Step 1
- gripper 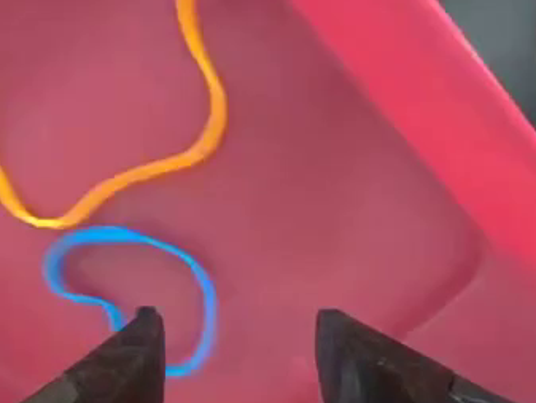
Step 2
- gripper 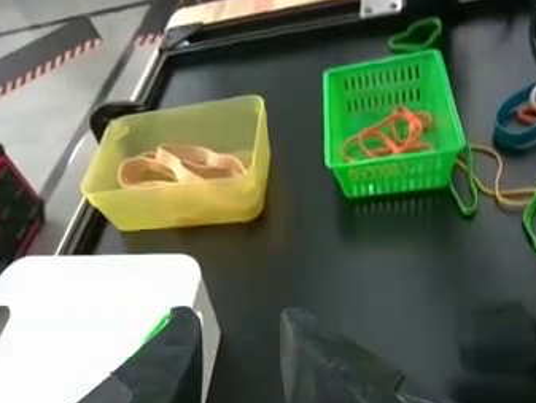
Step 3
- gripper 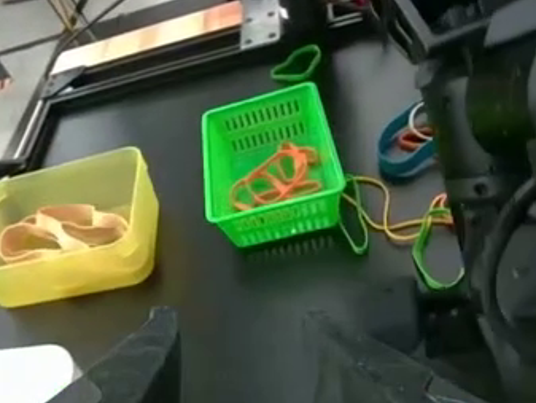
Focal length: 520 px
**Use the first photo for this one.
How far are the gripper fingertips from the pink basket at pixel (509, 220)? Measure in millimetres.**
Distance from the fingertips to the pink basket at pixel (509, 220): 106 mm.

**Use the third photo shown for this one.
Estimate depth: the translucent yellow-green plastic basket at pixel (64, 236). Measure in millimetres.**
The estimated depth of the translucent yellow-green plastic basket at pixel (64, 236) from the camera is 503 mm.

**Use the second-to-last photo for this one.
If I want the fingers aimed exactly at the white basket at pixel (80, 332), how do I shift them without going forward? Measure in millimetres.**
In the plane normal to the approach direction, the tool must move to align with the white basket at pixel (80, 332) by 120 mm to the left and 193 mm down.

